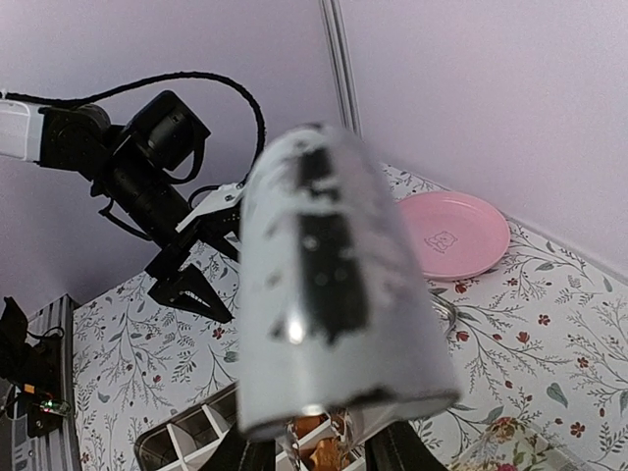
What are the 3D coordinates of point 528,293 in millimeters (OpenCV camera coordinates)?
(272, 77, 363)

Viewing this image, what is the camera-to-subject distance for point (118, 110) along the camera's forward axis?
0.49m

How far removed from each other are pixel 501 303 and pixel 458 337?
0.250 ft

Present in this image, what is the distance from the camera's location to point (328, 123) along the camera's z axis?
0.73 m

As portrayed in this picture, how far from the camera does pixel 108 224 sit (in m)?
0.56

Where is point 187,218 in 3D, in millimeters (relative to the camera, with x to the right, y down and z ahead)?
(-123, -15, 308)

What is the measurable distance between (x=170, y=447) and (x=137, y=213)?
245 mm

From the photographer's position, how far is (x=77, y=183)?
1.619 ft

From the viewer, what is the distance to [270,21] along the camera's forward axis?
556 mm

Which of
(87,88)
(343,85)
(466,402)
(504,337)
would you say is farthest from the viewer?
(343,85)

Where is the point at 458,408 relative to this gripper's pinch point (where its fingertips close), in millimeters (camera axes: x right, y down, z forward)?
(140, 120, 185)

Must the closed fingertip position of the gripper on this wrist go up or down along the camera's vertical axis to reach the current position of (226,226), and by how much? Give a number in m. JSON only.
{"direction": "up", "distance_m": 0.059}

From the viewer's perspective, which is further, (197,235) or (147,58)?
(147,58)

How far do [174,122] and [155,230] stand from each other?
11.1 cm

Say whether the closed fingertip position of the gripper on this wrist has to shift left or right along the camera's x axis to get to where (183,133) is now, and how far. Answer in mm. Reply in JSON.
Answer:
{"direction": "left", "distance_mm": 130}

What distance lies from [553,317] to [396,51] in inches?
19.72

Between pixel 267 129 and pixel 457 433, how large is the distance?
0.62 m

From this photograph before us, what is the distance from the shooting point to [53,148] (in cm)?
24.2

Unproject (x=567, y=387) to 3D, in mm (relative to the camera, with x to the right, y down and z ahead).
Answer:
(263, 160, 254)

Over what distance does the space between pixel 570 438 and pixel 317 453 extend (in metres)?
0.24

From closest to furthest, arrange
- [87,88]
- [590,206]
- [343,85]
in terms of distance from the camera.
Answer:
1. [590,206]
2. [87,88]
3. [343,85]

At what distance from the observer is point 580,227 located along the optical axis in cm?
38.4

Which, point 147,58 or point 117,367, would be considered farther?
point 147,58

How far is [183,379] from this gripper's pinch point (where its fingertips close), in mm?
345

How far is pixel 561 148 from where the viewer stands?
364 mm

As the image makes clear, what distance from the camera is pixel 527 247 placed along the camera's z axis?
16.68 inches

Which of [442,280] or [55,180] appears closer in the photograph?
[442,280]
